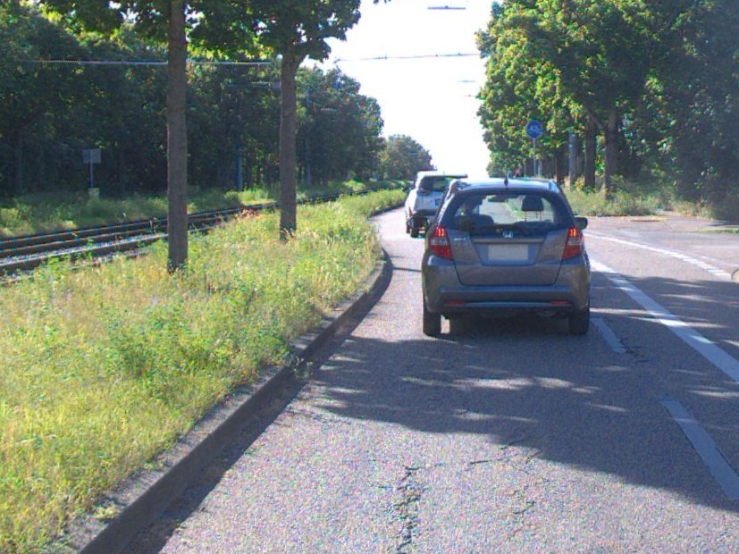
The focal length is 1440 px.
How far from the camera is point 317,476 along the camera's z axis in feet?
25.3

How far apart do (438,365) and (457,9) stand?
49523mm

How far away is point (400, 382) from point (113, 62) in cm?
6903

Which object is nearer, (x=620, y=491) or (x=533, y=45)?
(x=620, y=491)

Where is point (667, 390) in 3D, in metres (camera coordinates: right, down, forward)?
(2.20, 0.81, 10.61)

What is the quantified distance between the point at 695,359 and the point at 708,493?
537 cm

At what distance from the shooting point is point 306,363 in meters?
11.7

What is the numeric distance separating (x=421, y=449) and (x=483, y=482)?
3.20ft

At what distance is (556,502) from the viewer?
7.04m

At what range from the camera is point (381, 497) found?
23.7 ft

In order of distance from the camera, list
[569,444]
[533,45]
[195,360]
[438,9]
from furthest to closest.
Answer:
[438,9], [533,45], [195,360], [569,444]

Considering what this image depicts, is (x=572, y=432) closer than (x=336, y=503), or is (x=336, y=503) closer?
(x=336, y=503)

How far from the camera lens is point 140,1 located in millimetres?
15443

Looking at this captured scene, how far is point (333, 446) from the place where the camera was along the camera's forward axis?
8.49 m

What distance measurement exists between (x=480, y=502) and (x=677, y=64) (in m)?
43.9

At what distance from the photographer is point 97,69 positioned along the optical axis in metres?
77.0

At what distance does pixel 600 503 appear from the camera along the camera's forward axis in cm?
701

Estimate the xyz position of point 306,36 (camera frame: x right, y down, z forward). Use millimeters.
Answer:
(-1106, -4082, 25716)

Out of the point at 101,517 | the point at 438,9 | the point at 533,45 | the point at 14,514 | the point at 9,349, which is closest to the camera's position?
the point at 14,514

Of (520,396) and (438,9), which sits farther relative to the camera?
(438,9)

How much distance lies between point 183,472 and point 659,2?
44.0 m

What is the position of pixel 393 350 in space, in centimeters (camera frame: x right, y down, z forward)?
(23, 63, 1320)

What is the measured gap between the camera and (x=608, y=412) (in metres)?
9.68
